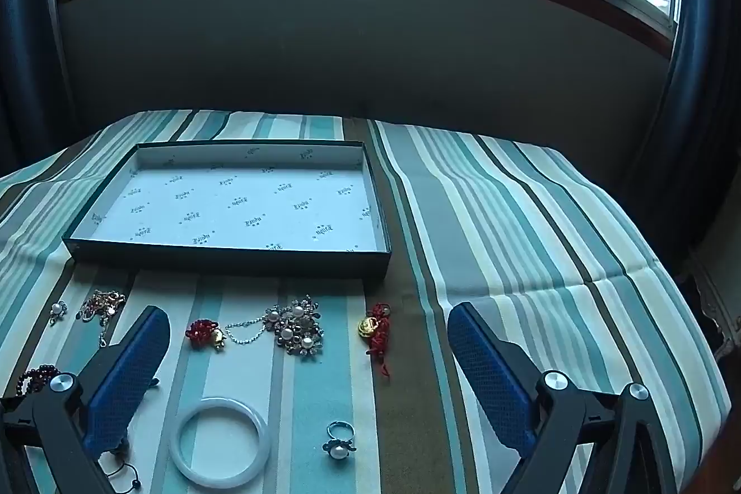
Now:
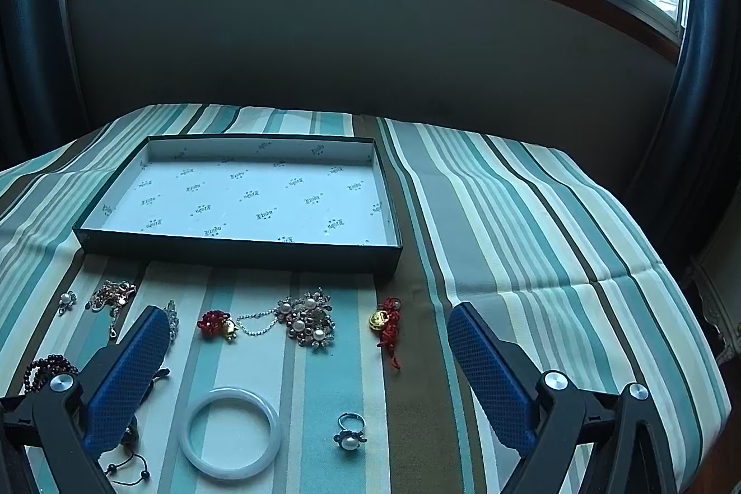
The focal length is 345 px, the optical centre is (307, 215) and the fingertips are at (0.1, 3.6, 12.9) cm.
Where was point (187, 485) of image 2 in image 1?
out of view
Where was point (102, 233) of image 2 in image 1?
[91, 243]
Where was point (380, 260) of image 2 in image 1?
[369, 265]
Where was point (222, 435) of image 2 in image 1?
[211, 444]
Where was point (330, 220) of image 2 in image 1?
[319, 225]
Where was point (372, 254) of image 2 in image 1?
[361, 260]
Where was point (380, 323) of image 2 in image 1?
[369, 330]
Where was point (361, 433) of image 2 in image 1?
[350, 442]
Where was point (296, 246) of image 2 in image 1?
[284, 253]
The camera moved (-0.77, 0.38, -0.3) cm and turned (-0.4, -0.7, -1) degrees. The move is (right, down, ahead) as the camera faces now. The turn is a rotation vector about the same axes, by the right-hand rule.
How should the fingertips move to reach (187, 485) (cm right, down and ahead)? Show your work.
In image 1: out of view, so can't triangulate
Estimated depth ~ 16.3 cm
Right of the camera ~ -7.9 cm
Down from the camera ~ 17.7 cm
From the fingertips = (right, down, depth) - fingertips = (-7.9, 17.7, 16.3) - (0.1, 3.6, 12.9) = (-8.0, 14.1, 3.4) cm
Between the fingers? no
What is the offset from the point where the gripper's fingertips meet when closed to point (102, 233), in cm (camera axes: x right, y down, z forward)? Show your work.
In image 1: (91, 243)
Lens distortion: too large to triangulate
Estimated depth ~ 30.0 cm
Right of the camera ~ -20.6 cm
Down from the camera ~ 1.9 cm
From the fingertips = (right, down, depth) - fingertips = (-20.6, 1.9, 30.0) - (0.1, 3.6, 12.9) = (-20.7, -1.7, 17.1) cm
Between the fingers? no
